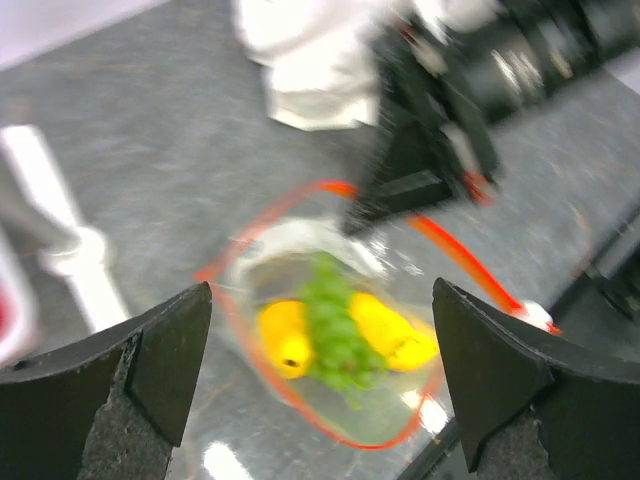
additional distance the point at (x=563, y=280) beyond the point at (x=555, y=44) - 30.7 centimetres
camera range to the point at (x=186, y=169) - 49.2 centimetres
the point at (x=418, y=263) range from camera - 47.7 centimetres
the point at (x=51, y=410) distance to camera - 6.2 centimetres
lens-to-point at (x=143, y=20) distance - 58.0 centimetres
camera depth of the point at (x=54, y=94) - 51.3 centimetres
